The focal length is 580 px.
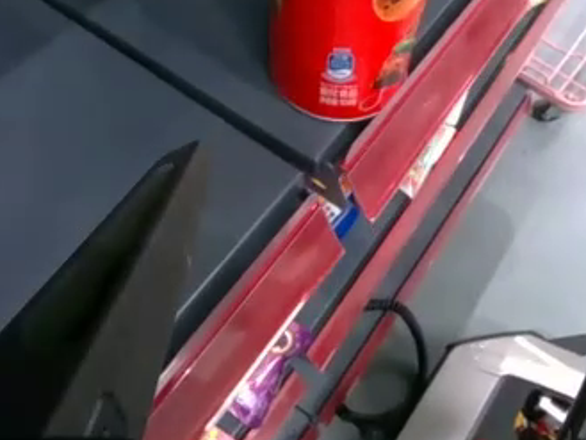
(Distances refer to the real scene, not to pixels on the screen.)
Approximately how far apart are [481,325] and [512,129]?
0.46m

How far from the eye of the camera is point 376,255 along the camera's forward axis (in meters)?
0.68

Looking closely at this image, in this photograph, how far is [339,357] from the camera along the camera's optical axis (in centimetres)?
102.6

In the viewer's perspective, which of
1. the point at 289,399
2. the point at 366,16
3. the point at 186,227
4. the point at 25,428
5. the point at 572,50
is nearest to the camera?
the point at 25,428

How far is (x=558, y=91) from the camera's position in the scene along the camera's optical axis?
1305 millimetres

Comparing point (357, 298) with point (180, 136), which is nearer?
point (180, 136)

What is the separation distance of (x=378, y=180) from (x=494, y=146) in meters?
1.07

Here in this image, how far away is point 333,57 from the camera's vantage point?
0.780 feet

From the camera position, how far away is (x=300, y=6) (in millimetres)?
220

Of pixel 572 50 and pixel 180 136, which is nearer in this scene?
pixel 180 136

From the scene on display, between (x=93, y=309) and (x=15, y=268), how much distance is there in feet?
0.54

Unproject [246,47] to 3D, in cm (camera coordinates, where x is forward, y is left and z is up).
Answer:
(28.6, 2.2, 8.2)

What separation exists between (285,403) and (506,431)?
0.46 meters

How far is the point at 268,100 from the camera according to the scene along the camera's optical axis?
0.27m

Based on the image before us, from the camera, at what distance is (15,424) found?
7.4cm

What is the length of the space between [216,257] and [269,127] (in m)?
0.07

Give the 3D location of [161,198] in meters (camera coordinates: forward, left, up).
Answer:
(0.110, 0.023, 0.004)

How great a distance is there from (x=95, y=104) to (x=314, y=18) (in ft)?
0.35

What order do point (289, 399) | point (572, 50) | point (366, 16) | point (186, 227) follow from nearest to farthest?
point (186, 227)
point (366, 16)
point (289, 399)
point (572, 50)

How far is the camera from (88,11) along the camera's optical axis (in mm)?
292

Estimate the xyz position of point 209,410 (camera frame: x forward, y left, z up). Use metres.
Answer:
(0.236, 0.031, -0.073)

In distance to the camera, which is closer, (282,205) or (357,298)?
(282,205)

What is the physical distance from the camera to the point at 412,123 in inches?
11.52
